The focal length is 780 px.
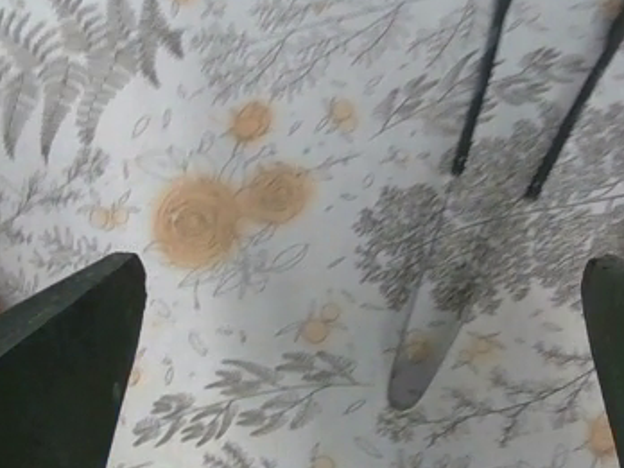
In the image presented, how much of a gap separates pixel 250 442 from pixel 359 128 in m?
0.155

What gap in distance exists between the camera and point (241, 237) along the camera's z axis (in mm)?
376

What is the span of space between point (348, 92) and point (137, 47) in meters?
0.111

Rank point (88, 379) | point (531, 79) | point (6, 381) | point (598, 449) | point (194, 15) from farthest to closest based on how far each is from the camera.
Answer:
1. point (194, 15)
2. point (531, 79)
3. point (598, 449)
4. point (88, 379)
5. point (6, 381)

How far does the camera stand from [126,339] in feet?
0.480

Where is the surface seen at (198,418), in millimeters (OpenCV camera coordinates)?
(-51, 84, 366)

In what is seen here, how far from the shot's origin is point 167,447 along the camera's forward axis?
1.200 feet

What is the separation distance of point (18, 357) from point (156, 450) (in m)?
0.279

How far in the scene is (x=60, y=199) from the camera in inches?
15.31

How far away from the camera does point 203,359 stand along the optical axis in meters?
0.369

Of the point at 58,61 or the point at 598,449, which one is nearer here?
the point at 598,449

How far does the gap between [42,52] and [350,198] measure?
0.579 ft

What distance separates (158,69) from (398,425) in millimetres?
209

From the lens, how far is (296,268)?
37.0 cm

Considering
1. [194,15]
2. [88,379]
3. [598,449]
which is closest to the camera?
[88,379]

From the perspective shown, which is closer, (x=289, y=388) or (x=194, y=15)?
(x=289, y=388)

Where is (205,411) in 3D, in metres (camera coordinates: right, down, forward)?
(-0.048, 0.081, 0.366)

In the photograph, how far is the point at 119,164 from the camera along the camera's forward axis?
0.388m

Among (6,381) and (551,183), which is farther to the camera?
(551,183)

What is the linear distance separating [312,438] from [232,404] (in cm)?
4.0

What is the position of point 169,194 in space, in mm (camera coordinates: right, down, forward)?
(-69, -20, 383)

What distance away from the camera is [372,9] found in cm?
38.4

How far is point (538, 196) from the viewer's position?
1.182ft
